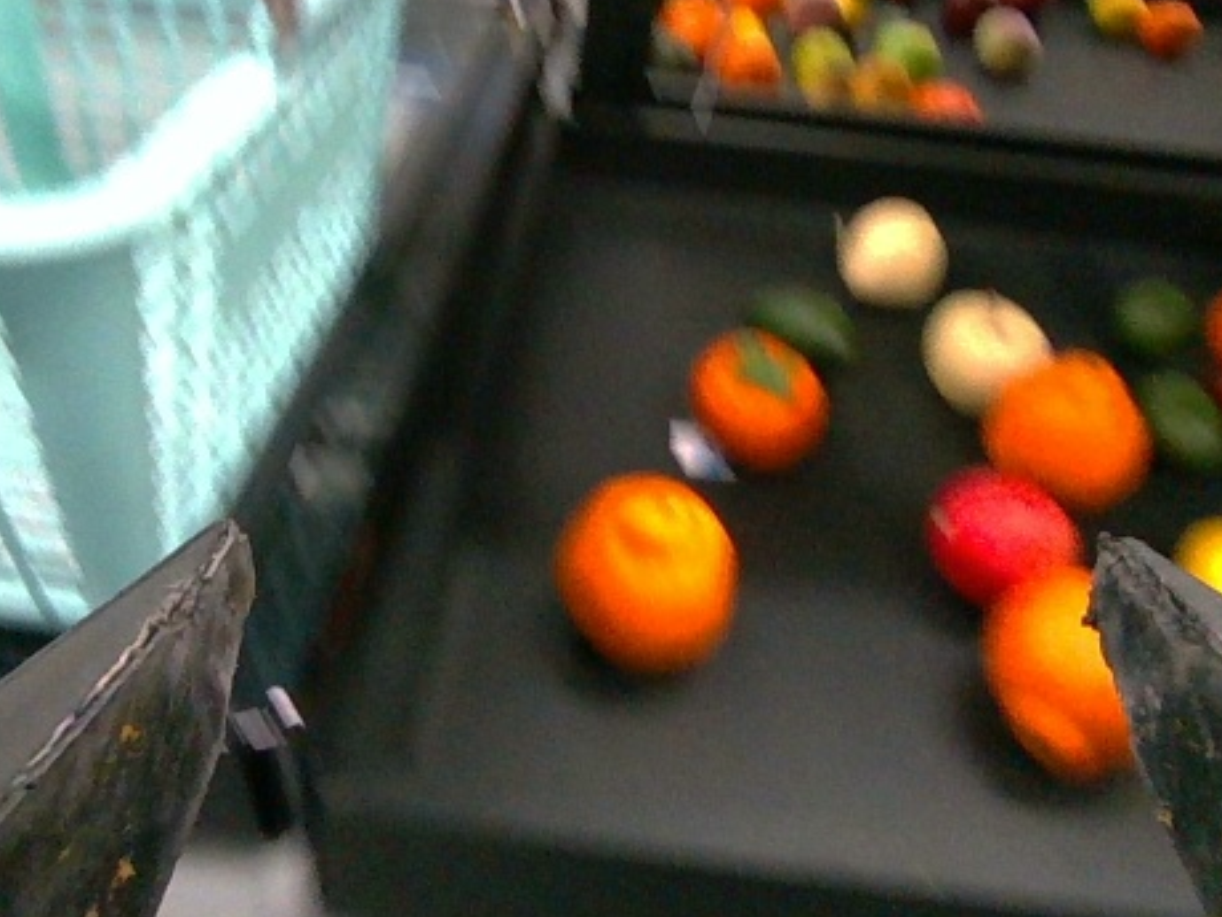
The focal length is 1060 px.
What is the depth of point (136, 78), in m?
0.532
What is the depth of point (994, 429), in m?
0.723
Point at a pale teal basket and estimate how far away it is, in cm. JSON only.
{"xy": [54, 219], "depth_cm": 23.8}
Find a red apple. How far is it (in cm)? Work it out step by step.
Position in the image: (997, 530)
Endpoints: (933, 557), (1053, 500)
Size in pixels = sqrt((1053 - 933)^2 + (557 - 500)^2) = 133 px
Physical size: about 7.6 cm
Depth = focal length * physical size / size in pixels = 1060 * 7.6 / 133 = 60.6 cm
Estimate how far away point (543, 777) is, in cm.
51.9
